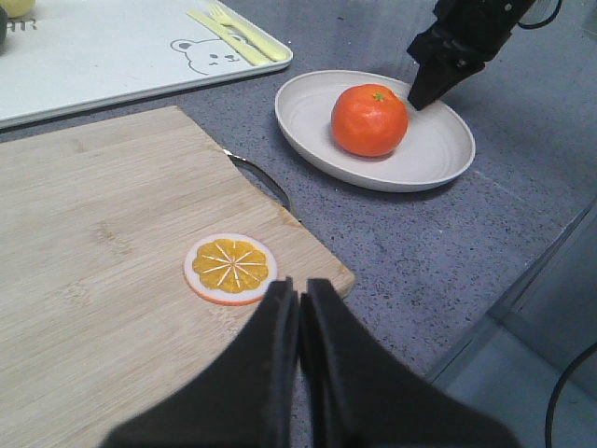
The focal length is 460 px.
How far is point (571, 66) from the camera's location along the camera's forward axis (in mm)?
748

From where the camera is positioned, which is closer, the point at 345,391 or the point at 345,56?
the point at 345,391

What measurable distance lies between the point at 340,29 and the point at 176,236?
19.78 inches

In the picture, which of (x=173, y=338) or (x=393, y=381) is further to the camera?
(x=173, y=338)

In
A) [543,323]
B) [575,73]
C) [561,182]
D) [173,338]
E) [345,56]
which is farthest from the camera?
[543,323]

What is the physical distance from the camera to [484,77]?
2.142 feet

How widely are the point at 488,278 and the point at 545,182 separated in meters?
0.178

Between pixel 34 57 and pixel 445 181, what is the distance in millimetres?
422

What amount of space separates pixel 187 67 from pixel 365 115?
0.714ft

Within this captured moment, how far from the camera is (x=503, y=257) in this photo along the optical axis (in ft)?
1.224

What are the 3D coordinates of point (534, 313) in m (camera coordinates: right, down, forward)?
(0.648, 0.303, 1.273)

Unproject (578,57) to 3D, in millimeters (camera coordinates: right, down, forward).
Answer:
(481, -251, 792)

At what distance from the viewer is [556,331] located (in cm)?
125.3

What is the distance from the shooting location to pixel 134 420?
0.205 ft

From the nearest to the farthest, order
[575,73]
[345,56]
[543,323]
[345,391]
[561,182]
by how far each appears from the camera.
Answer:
[345,391], [561,182], [345,56], [575,73], [543,323]

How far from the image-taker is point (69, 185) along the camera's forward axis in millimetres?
327

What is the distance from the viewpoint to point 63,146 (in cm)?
35.6

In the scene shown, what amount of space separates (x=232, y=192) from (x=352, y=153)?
0.143 metres

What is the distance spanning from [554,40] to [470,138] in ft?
1.791

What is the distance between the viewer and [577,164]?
0.512 m

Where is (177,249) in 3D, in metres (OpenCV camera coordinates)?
(-0.080, 0.030, 0.301)

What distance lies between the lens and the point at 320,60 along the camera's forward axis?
1.964ft

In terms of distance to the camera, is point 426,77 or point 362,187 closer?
point 362,187
